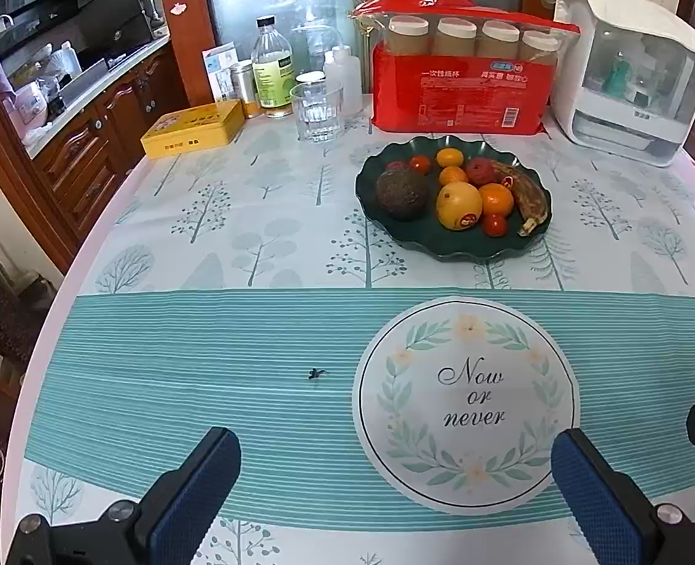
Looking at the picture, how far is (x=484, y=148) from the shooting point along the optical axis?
49.6cm

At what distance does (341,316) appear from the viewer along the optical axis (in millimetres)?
363

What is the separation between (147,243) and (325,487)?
39.7 cm

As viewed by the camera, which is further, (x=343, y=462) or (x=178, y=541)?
(x=343, y=462)

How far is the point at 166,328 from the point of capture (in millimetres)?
376

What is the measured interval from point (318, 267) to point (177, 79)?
2.10 metres

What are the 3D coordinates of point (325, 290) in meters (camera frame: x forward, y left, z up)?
(0.385, 0.022, -0.008)

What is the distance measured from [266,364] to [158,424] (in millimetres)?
124

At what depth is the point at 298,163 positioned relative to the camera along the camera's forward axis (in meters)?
0.54

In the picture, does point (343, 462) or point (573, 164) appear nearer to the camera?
point (343, 462)

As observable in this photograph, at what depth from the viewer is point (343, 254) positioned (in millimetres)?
414

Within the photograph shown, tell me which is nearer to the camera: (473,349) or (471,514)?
(471,514)

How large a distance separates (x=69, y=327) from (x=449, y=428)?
0.47 meters

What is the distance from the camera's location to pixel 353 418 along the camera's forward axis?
29.8cm

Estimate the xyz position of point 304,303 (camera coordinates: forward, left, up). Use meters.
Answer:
(0.378, 0.044, -0.020)

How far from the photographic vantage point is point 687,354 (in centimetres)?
28.8

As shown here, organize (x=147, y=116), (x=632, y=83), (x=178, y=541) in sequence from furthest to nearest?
1. (x=147, y=116)
2. (x=632, y=83)
3. (x=178, y=541)

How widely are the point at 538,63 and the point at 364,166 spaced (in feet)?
1.03

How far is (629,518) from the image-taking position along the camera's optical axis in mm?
52

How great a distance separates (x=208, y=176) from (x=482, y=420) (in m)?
0.51

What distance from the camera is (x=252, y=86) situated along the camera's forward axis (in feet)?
2.07

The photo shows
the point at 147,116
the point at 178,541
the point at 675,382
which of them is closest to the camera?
the point at 178,541

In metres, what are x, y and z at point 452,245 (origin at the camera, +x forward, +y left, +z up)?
(0.398, -0.112, 0.042)
